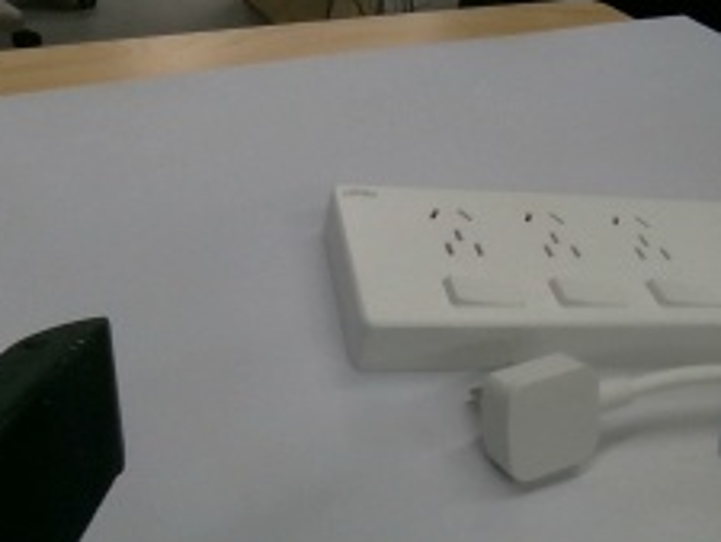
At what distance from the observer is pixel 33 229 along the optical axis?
28.8cm

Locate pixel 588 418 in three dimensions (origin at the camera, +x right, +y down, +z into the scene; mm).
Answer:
(75, 49, 229)

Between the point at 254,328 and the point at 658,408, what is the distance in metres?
0.158

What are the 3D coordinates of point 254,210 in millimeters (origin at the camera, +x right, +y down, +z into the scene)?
(-49, -28, 323)

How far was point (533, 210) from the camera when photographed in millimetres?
316

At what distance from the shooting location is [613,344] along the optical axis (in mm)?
272

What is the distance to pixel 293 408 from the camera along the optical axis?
0.780 feet

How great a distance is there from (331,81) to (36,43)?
1595mm

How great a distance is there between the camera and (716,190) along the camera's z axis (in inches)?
16.27

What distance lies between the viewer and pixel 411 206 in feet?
0.988

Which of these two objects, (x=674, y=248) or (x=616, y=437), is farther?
(x=674, y=248)

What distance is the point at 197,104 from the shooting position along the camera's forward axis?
389 mm

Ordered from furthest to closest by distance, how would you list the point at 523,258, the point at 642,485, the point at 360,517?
the point at 523,258, the point at 642,485, the point at 360,517

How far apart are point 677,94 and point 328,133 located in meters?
0.285

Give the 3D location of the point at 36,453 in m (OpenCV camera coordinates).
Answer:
(-0.035, 0.020, 0.074)

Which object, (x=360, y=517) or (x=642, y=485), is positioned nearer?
(x=360, y=517)

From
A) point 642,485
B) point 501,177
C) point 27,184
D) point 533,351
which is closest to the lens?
point 642,485

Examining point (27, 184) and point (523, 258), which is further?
point (27, 184)

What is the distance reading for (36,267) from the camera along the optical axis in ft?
0.888

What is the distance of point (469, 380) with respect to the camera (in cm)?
26.2

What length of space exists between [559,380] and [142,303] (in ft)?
0.506

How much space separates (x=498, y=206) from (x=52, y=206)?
195 mm

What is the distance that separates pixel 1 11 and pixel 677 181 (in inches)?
67.72
